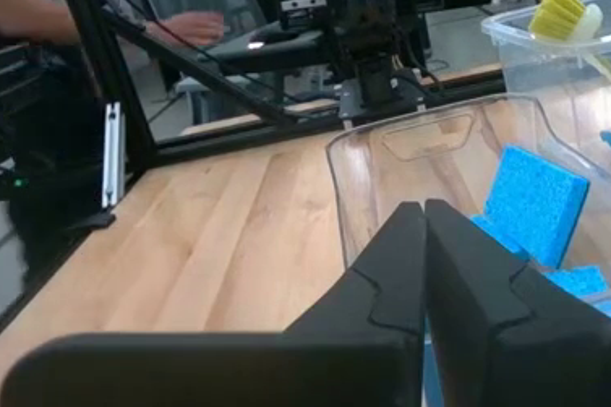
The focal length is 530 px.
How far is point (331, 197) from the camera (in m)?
0.563
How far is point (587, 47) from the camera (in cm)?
37.0
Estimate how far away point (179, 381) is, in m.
0.035
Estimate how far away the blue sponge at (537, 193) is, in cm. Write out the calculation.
Real size ≈ 6.2 cm
Edge pixels: (518, 244), (550, 162)
Apparent size = √((550 − 518)² + (244 − 162)²) = 88 px
Distance = focal length × real size / apparent size = 530 × 6.2 / 88 = 37.3 cm
